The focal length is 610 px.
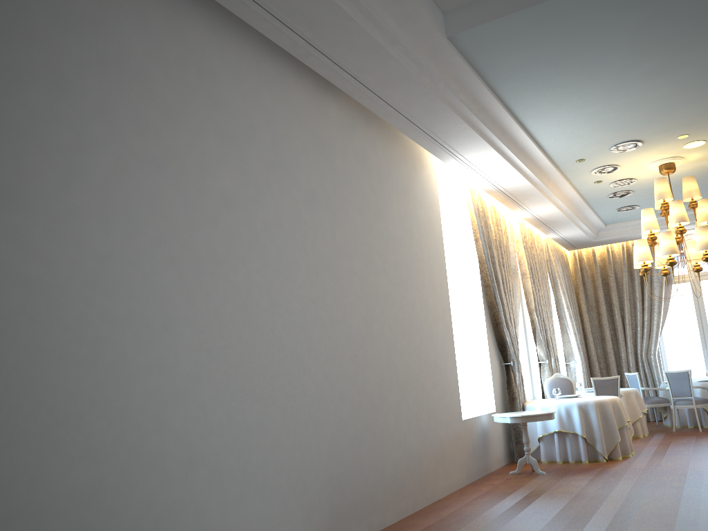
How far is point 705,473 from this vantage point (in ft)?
23.1

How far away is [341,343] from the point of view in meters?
5.49

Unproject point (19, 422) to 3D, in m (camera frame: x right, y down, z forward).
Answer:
(-1.57, 0.74, 2.88)

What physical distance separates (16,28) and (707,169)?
1024cm

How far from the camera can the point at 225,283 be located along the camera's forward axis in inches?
169

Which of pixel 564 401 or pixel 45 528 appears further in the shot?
pixel 564 401

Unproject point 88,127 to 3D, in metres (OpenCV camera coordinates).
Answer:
(-1.51, -0.79, 3.49)

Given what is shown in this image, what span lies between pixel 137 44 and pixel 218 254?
145cm

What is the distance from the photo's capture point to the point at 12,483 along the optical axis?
281 cm

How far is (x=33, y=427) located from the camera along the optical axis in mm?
2935

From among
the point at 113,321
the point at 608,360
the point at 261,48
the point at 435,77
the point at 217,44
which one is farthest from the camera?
the point at 608,360

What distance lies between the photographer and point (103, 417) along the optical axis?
3.27 metres

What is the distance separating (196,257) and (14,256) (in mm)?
1243

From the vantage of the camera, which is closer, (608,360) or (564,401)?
(564,401)

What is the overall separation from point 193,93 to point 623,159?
282 inches

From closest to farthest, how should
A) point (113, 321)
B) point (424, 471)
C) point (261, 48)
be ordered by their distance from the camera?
point (113, 321) < point (261, 48) < point (424, 471)

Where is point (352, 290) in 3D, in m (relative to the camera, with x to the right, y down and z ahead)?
(-0.02, 0.24, 5.82)

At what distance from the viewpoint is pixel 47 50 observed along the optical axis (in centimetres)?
334

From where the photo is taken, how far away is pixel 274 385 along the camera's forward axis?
4.57 m

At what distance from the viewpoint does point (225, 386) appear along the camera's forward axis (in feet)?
13.5

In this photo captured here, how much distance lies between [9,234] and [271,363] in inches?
83.2

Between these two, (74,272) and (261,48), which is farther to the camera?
(261,48)

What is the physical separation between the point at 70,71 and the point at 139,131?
52cm
